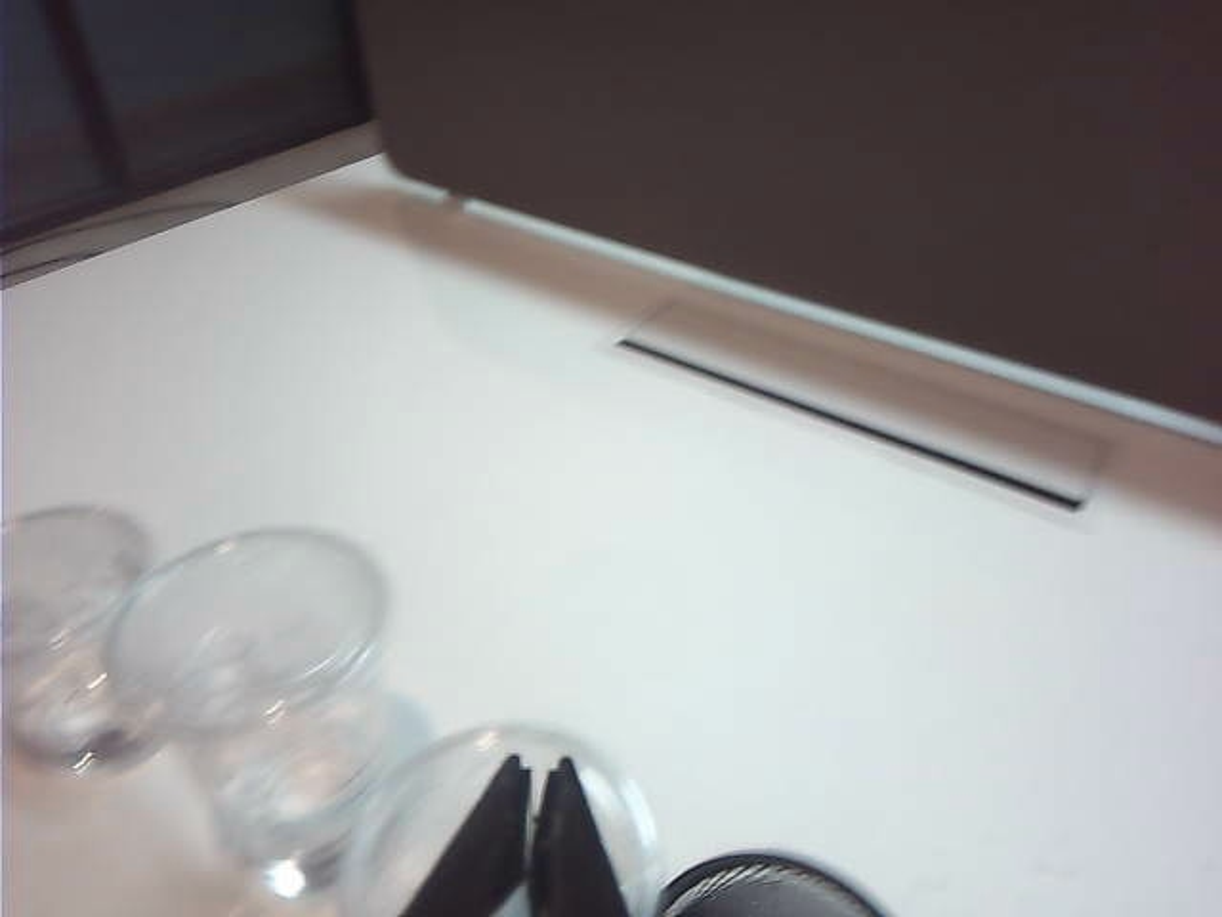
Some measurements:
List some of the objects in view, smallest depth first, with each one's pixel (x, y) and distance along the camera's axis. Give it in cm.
1. clear glass cup: [405, 826]; 26.9 cm
2. clear glass cup: [254, 656]; 29.2 cm
3. clear glass cup: [67, 570]; 38.3 cm
4. dark desk divider panel: [1035, 182]; 61.4 cm

